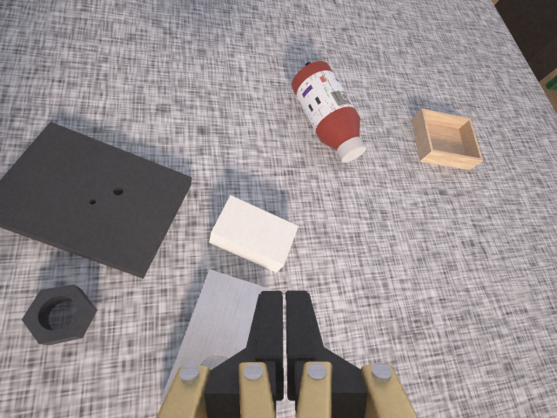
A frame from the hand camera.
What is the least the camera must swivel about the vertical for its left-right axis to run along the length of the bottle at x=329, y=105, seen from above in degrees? 66°
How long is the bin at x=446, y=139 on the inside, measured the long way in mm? 71 mm
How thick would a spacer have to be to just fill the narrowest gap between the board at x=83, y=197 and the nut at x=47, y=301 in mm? 24 mm
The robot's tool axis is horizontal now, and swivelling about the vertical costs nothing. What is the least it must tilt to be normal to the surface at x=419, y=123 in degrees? 0°
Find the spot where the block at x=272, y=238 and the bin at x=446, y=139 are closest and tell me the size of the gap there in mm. 213 mm
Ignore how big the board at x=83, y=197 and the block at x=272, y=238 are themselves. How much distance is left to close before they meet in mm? 40 mm
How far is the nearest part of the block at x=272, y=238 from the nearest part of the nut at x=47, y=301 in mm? 105 mm
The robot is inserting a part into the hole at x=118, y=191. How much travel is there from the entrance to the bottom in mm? 6 mm
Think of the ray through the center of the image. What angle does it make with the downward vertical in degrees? 29°
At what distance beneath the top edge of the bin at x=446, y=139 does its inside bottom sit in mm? 20 mm
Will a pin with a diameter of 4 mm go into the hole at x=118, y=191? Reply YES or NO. YES
